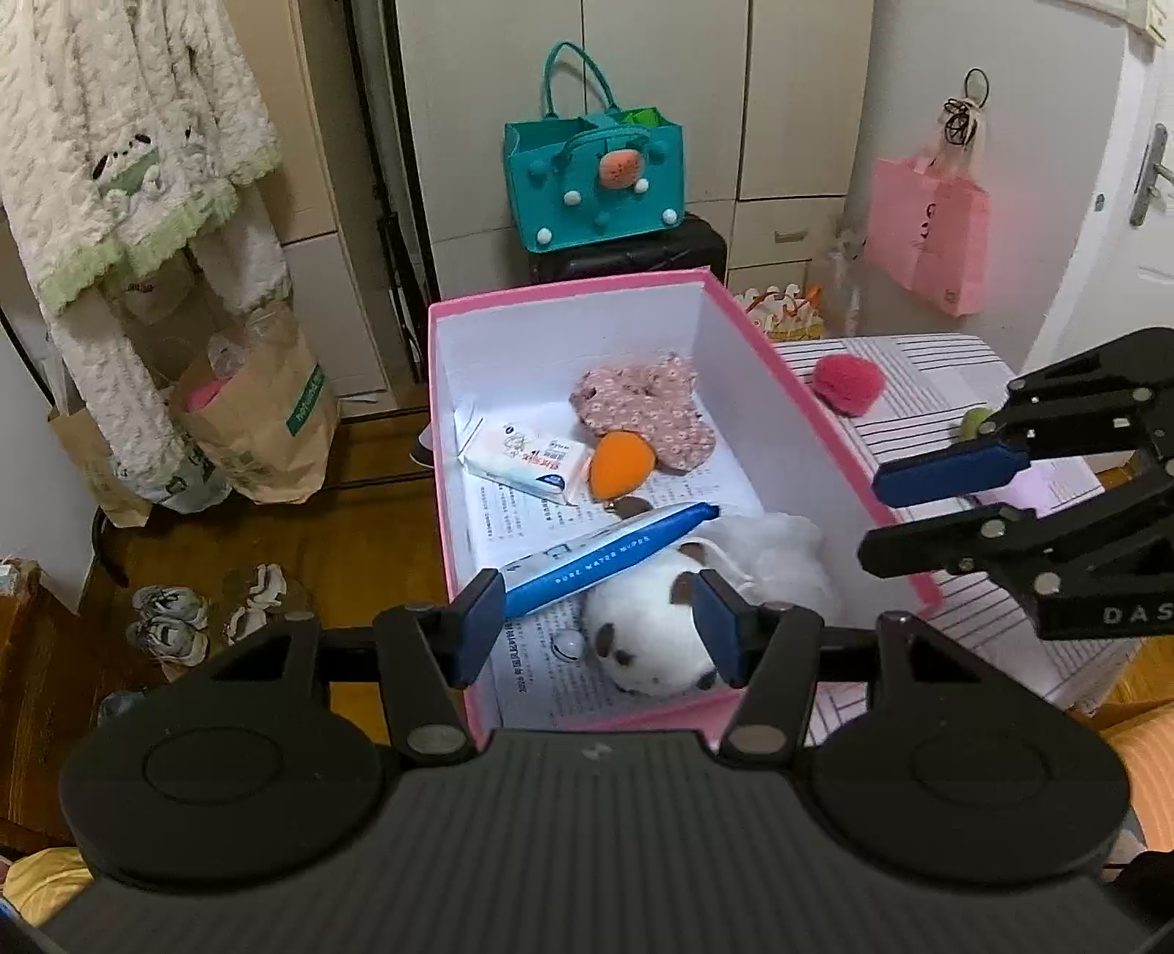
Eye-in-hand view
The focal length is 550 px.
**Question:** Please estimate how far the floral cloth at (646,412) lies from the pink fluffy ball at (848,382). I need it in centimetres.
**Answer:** Approximately 18.5 centimetres.

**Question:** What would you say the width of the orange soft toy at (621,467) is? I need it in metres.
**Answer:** Around 0.050 metres, I'd say.

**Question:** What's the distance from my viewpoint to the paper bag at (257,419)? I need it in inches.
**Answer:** About 33.9 inches from the camera.

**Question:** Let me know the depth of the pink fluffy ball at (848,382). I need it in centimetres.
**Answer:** It's 41.9 centimetres away.

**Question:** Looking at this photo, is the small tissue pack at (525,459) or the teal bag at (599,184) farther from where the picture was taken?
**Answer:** The teal bag, by depth.

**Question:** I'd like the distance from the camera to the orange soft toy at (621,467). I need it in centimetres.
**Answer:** It's roughly 36.0 centimetres from the lens.

